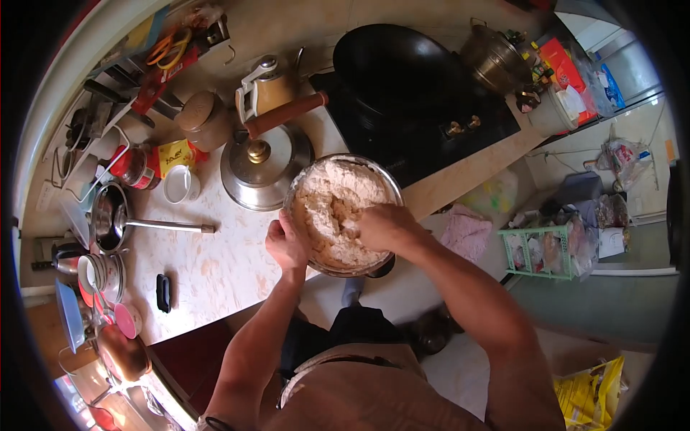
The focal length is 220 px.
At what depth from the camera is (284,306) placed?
0.331 m

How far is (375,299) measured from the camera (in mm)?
1185

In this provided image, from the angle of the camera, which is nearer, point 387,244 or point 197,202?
point 387,244

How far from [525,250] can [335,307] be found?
1141mm

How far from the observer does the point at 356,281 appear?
3.866ft

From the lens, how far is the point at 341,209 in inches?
17.80

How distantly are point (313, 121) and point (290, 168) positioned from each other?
6.77 inches

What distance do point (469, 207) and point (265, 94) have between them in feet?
4.129

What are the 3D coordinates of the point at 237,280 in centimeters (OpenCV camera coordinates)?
(-27.4, 16.0, 47.4)

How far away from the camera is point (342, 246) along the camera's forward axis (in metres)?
0.433

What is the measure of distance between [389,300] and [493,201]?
777 mm

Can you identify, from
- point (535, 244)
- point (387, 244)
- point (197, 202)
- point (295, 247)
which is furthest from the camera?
point (535, 244)

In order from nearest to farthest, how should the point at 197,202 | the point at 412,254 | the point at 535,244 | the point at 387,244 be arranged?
the point at 412,254 < the point at 387,244 < the point at 197,202 < the point at 535,244

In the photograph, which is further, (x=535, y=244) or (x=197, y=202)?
(x=535, y=244)

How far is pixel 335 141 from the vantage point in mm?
542

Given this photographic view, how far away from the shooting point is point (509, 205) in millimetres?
932

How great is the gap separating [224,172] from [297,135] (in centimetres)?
20.5

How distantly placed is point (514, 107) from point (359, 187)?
0.671 metres

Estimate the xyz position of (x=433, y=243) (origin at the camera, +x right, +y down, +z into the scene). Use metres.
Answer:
(0.109, 0.037, 0.273)

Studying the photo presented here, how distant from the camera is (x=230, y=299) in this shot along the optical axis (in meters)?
0.468

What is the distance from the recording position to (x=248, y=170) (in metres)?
0.527

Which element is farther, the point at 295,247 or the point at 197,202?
the point at 197,202

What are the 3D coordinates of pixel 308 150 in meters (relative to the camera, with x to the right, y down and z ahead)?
(-0.100, -0.156, 0.514)
